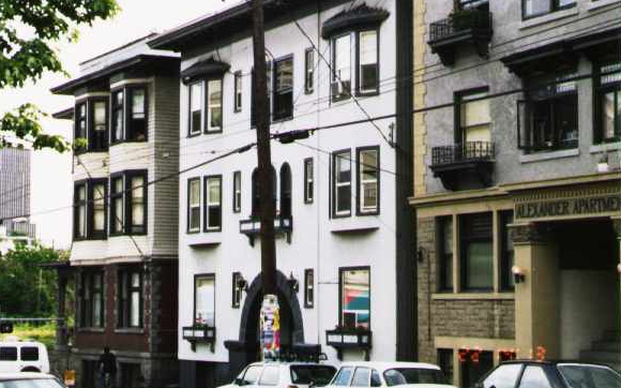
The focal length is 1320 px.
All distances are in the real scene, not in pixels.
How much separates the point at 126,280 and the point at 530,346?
24327 mm

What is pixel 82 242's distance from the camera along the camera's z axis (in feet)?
178

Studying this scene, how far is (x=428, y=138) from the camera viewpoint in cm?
3547

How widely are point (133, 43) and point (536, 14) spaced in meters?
24.3

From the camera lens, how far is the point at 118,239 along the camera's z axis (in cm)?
5169

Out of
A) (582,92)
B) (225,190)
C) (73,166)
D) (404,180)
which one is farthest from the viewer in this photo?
(73,166)

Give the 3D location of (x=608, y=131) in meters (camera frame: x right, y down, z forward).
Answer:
(6.72, -1.41, 29.79)

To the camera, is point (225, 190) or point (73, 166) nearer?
point (225, 190)

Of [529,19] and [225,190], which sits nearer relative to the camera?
[529,19]

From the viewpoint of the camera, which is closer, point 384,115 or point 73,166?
point 384,115

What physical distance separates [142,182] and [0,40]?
29062mm

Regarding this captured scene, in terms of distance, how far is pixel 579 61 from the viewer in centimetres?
3057

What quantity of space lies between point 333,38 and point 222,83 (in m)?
7.55

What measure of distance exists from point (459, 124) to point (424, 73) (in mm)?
2143

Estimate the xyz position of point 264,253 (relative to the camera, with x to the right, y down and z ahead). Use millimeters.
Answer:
(-1059, 1383, 30783)

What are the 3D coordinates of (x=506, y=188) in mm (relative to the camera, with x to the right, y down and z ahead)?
(4710, -141, 31699)

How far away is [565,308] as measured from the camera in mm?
31465

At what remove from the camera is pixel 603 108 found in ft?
98.3

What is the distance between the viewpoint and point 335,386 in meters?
26.4

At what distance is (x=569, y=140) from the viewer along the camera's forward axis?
3079cm

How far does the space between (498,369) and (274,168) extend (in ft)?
66.8

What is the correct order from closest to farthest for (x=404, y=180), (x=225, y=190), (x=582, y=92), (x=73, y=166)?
1. (x=582, y=92)
2. (x=404, y=180)
3. (x=225, y=190)
4. (x=73, y=166)

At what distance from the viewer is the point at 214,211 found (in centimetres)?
4660
